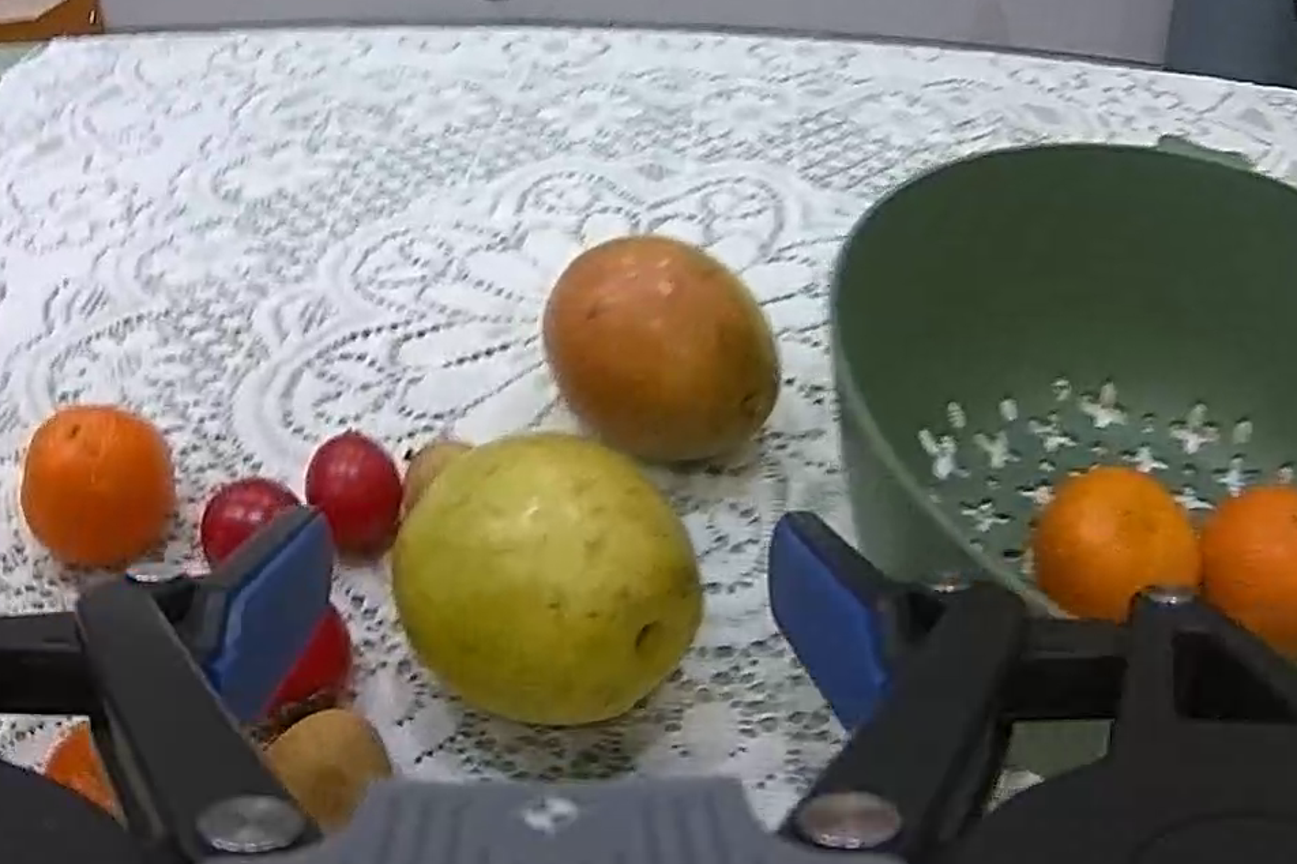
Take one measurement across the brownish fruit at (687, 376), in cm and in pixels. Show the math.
True size: about 6.9 cm
Edge pixels: (572, 262), (750, 439)
Size in pixels = sqrt((750 - 572)^2 + (439 - 262)^2) = 251 px
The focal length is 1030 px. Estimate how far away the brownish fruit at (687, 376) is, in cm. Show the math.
Distance from the camera = focal length * true size / size in pixels = 1030 * 6.9 / 251 = 28.3 cm
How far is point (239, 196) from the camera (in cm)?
44.6
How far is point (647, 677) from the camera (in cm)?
19.8
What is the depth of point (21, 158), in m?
0.51
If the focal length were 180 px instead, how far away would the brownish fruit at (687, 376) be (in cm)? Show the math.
Distance from the camera = focal length * true size / size in pixels = 180 * 6.9 / 251 = 4.9 cm
